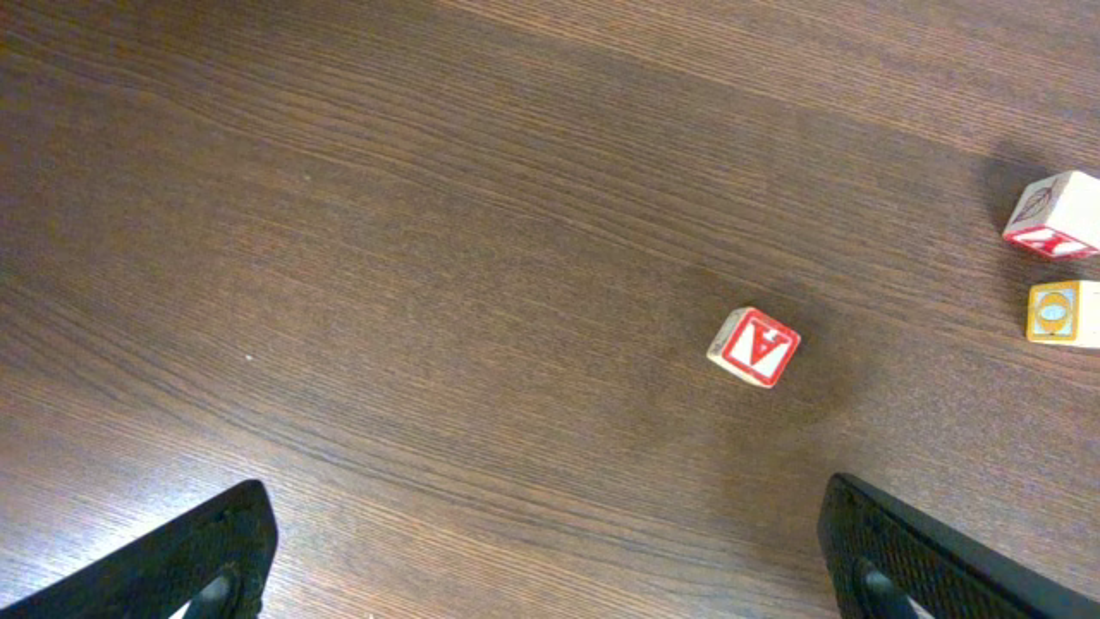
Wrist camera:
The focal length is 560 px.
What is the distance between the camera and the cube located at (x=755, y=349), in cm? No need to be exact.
around 27 centimeters
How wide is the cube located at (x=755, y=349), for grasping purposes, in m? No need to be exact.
around 0.04 meters
